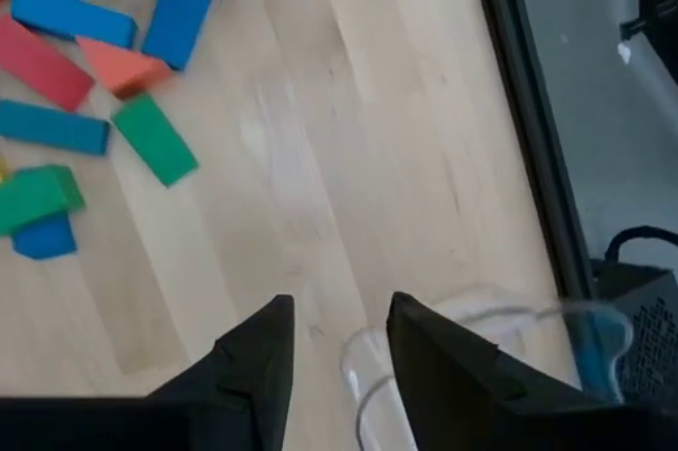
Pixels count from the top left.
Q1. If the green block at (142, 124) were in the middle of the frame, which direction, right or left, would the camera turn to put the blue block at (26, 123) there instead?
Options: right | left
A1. left

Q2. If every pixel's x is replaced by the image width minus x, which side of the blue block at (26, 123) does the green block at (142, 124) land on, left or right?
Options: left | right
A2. left

